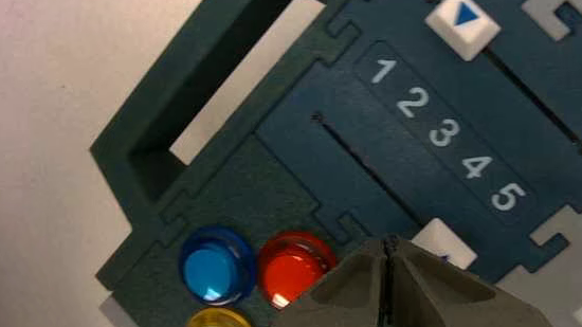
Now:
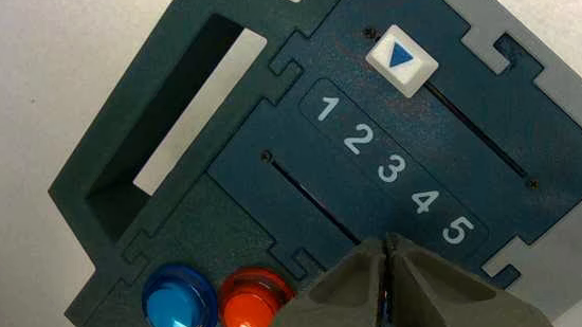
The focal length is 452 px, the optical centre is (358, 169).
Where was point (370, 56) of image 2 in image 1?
[433, 16]
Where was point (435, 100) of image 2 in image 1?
[492, 65]
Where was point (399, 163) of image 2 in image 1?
[452, 127]
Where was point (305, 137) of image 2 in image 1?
[358, 98]
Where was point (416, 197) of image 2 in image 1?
[467, 162]
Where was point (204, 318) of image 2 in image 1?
[242, 281]
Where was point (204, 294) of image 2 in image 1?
[243, 257]
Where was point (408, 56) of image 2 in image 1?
[473, 15]
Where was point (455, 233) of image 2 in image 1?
[505, 199]
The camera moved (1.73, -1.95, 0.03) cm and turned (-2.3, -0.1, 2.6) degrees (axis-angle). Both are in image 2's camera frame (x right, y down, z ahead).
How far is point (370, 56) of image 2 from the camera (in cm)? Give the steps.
Same point in image 1: (433, 16)
Lens distortion: small
With the camera's turn undone = (433, 16) rotated by (2.3, 0.1, -2.6) degrees = (427, -8)
Shift in y = -8 - 56 = -64 px
Pixels from centre = -8 - 169 = -177 px
Depth = (focal length · move down - pixels from centre · move ahead) / shift = (452 · (-1.95) - (-177) · 0.03) / (-64) = (-881.4 - (-5.31)) / (-64) = -876.09 / (-64) = 13.7 cm
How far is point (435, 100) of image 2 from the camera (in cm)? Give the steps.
Same point in image 1: (492, 65)
Lens distortion: small
With the camera's turn undone = (492, 65) rotated by (2.3, 0.1, -2.6) degrees = (489, 40)
Shift in y = 40 - 100 = -60 px
Pixels from centre = 40 - 169 = -129 px
Depth = (focal length · move down - pixels from centre · move ahead) / shift = (452 · (-1.95) - (-129) · 0.03) / (-60) = (-881.4 - (-3.87)) / (-60) = -877.53 / (-60) = 14.6 cm
